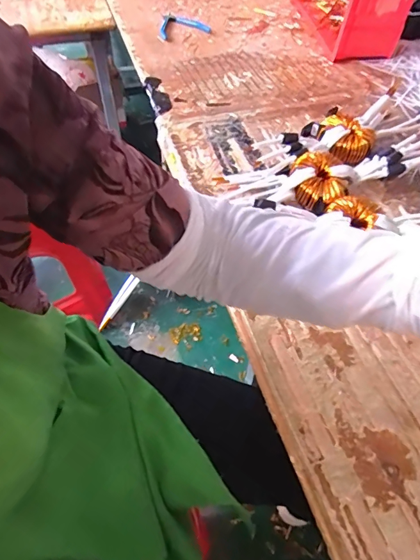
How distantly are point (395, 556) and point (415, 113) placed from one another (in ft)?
2.419

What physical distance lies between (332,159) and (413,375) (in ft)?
1.073

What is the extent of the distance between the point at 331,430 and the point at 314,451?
1.21 inches

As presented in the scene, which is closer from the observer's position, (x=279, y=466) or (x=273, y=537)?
(x=279, y=466)

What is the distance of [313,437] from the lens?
418 millimetres

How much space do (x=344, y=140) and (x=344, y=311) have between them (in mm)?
481

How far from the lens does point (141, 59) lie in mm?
864

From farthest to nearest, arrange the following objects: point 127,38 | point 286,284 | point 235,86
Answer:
point 127,38 > point 235,86 > point 286,284

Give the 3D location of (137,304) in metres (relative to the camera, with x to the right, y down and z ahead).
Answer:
(-0.243, 0.081, 1.346)

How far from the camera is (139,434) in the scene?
45.9 centimetres

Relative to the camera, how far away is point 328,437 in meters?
0.419

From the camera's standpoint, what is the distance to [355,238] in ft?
0.859

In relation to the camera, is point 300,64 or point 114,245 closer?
point 114,245

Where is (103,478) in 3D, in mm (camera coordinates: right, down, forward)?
(-114, 211, 426)

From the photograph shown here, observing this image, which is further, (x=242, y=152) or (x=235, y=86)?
(x=235, y=86)

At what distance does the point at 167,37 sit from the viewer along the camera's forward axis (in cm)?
95.3

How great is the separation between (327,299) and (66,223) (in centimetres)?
17.2

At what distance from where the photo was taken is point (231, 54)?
90.1 centimetres

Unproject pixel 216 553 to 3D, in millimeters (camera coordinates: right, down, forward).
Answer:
(16, 644, 941)

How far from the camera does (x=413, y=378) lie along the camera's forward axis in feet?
1.504

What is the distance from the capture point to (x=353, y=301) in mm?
249

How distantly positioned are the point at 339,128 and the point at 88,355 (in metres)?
0.524

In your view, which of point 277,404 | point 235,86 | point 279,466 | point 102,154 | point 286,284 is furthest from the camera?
point 235,86
